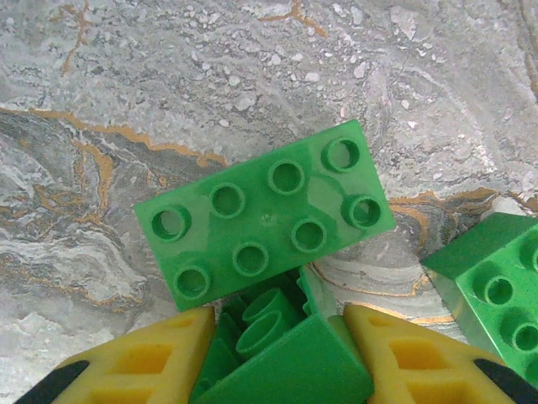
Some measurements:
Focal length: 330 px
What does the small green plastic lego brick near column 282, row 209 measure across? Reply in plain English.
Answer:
To grasp the small green plastic lego brick near column 282, row 209, the gripper must open about 3.0 cm.
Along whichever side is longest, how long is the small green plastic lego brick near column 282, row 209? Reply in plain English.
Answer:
Measured end to end, the small green plastic lego brick near column 282, row 209 is approximately 6.3 cm.
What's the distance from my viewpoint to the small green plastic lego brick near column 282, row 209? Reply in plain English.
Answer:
The z-distance from the camera to the small green plastic lego brick near column 282, row 209 is 8.6 cm.
